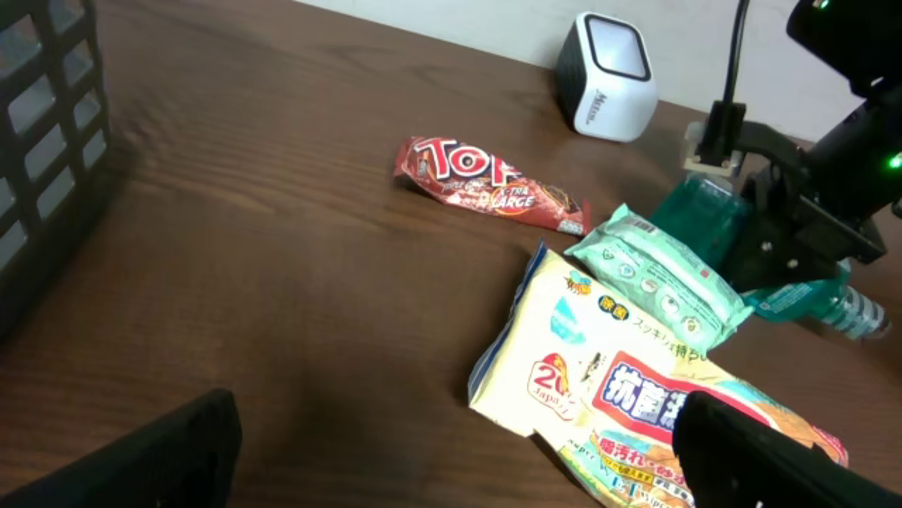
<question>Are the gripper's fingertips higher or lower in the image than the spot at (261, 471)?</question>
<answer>In the image, the gripper's fingertips appear higher than the spot at (261, 471).</answer>
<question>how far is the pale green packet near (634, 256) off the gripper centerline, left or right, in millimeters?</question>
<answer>About 129 millimeters to the right, I think.</answer>
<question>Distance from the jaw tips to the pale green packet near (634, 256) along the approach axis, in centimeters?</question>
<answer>Close to 22.2 centimeters.</answer>
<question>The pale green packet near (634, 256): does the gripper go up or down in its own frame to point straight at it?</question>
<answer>Go down.</answer>
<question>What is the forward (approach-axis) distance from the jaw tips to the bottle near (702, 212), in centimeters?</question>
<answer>Estimated 24.4 centimeters.</answer>
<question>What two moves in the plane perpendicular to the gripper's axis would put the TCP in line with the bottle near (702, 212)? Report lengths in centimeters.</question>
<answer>The sideways and vertical offset from the gripper's axis to the bottle near (702, 212) is 18.3 centimeters to the right and 4.7 centimeters down.</answer>
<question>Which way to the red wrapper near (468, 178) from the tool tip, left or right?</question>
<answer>For the red wrapper near (468, 178), it's right.</answer>
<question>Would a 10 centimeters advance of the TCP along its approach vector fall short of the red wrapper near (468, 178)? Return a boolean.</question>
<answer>true</answer>
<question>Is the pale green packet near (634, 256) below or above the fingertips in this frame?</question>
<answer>In the frame, the pale green packet near (634, 256) is above the fingertips.</answer>
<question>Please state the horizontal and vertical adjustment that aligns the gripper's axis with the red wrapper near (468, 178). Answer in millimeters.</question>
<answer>It's 11 millimeters to the right and 25 millimeters down in the gripper's frame.</answer>
